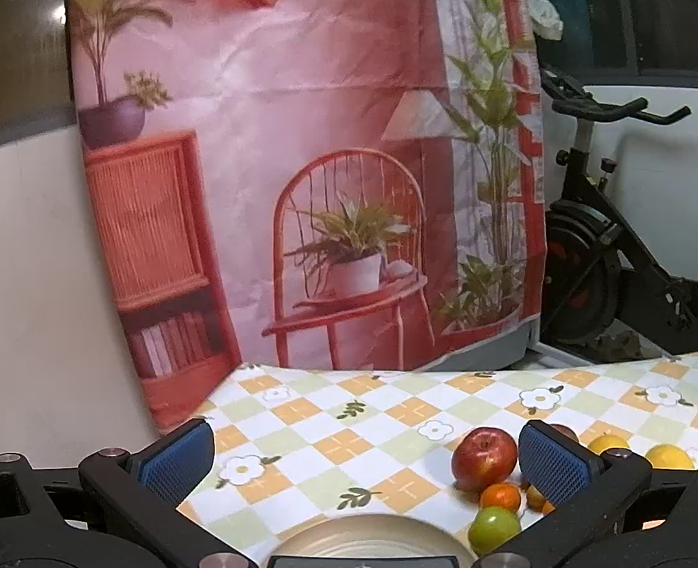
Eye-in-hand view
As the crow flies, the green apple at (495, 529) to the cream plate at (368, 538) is 5 inches.
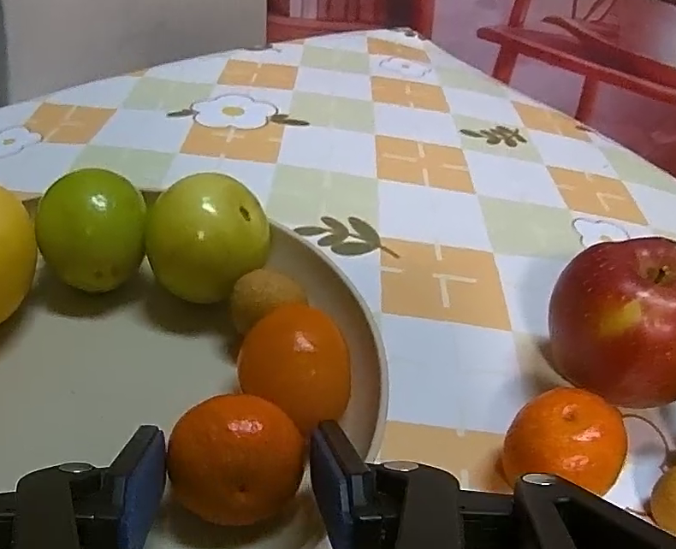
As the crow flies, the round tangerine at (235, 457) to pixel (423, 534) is 3 inches.
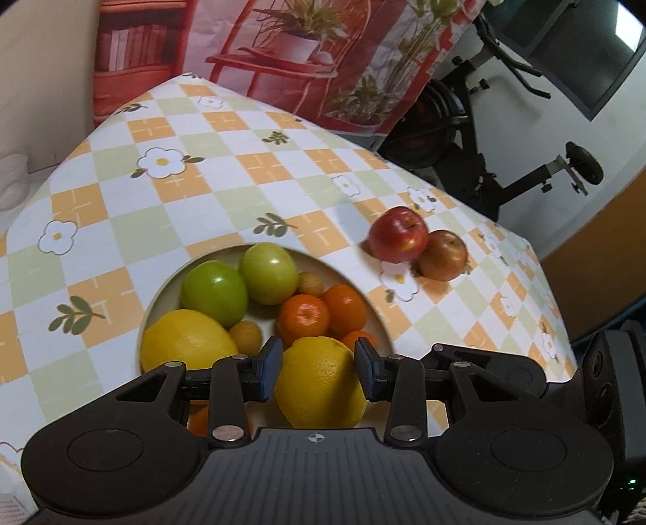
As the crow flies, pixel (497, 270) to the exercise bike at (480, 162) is 31 inches.
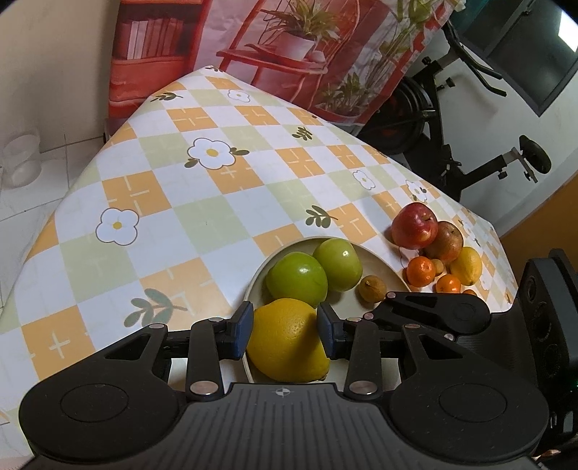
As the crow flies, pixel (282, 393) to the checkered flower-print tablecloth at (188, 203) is 9 inches.
